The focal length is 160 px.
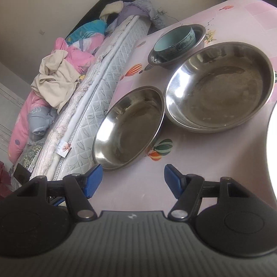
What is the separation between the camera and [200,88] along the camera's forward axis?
10.45 inches

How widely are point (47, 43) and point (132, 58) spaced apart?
2.387 meters

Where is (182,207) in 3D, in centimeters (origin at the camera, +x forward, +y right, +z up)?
(6.3, 1.9, -3.0)

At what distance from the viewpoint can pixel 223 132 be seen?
200 millimetres

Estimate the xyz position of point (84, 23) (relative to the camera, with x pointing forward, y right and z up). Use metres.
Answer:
(1.593, -0.696, 1.491)

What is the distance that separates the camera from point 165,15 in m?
1.411

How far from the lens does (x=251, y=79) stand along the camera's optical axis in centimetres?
19.4

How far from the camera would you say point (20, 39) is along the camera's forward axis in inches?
73.15

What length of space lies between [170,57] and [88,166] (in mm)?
558

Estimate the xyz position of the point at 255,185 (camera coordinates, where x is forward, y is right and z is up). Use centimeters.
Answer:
(13.9, 13.3, -5.4)

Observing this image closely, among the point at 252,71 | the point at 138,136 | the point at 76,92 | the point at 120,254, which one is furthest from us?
the point at 76,92

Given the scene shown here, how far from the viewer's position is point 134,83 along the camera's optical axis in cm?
45.6

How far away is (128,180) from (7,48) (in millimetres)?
3694

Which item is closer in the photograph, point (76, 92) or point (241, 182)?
point (241, 182)

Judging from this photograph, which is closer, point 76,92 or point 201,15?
point 201,15

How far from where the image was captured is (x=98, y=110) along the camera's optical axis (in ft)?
2.534

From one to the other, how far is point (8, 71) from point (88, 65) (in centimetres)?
326.5

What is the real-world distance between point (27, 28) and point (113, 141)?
9.368 ft

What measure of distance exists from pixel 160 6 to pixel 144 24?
1.280 feet

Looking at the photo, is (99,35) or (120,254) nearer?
(120,254)

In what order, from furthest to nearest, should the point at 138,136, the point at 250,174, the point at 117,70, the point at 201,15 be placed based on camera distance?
the point at 117,70
the point at 201,15
the point at 138,136
the point at 250,174

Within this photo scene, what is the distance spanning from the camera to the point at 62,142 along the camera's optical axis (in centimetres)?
59.6

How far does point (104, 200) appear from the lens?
29.2 cm
